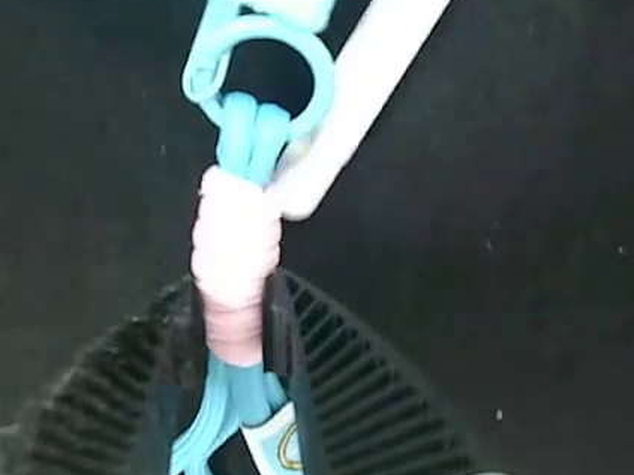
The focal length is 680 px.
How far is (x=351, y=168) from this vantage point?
5.75 inches

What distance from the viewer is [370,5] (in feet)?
0.423

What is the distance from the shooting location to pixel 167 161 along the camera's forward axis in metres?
0.141

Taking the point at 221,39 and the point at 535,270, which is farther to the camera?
the point at 535,270

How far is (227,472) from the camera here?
169 millimetres

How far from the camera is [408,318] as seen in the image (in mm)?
162

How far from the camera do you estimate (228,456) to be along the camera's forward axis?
0.548 ft

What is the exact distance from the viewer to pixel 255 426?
145 millimetres

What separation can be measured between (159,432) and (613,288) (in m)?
0.113

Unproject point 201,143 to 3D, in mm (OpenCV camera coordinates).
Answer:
(-24, -20, 140)

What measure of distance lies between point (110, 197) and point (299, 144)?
4.2cm

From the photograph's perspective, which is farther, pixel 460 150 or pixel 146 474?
pixel 460 150

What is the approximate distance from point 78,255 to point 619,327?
0.127 m

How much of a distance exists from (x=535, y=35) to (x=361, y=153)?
4.2 centimetres

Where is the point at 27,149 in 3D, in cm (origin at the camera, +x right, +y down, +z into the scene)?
(-6.0, -1.8, 13.7)

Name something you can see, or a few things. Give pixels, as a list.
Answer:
- zip cord (236, 233)

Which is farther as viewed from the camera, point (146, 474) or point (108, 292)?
point (108, 292)

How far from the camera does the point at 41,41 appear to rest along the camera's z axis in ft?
0.423
